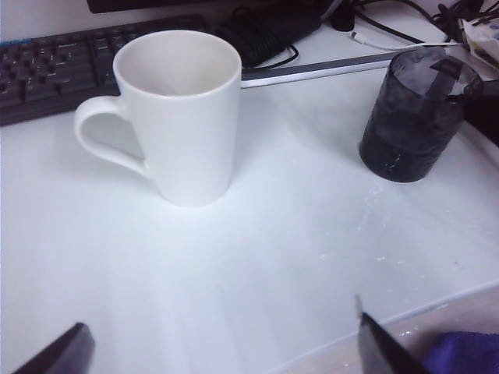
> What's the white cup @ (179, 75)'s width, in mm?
About 100 mm
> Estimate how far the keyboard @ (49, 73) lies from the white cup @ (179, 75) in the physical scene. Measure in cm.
About 19.3 cm
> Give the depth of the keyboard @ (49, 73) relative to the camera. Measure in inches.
About 15.2 in
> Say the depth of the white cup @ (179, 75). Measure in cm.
About 28.8 cm
